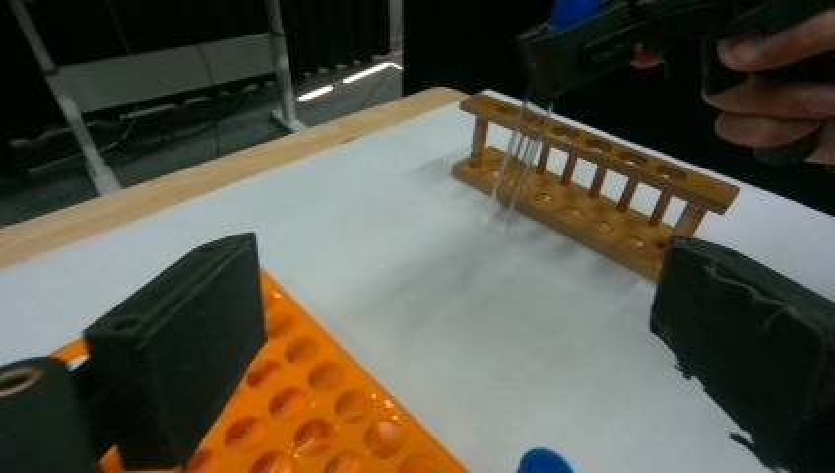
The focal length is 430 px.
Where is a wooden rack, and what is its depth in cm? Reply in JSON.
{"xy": [627, 235], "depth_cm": 37.9}
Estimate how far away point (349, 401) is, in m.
0.213
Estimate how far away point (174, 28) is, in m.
1.757
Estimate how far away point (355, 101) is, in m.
2.186
